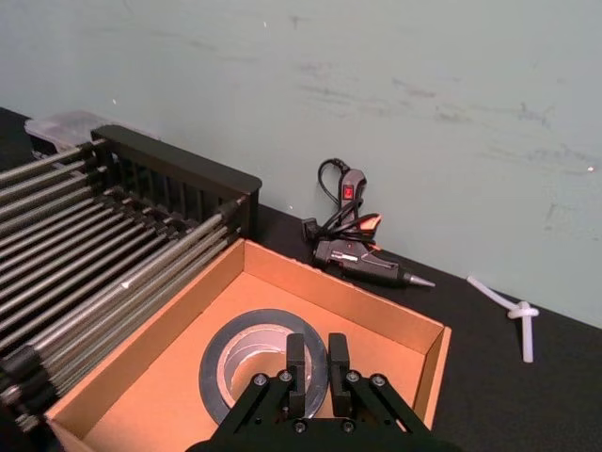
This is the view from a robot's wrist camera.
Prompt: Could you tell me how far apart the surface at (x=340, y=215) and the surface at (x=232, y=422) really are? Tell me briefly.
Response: ~10.3 in

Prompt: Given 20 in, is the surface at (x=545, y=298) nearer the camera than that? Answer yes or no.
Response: yes

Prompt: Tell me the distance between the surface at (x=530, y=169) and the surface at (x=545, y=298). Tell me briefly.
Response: Approximately 5.6 in.

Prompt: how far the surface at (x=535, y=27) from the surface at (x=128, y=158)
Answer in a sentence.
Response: That's roughly 15.2 in.

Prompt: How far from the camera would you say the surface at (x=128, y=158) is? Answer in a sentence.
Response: I'd estimate 15.6 in.

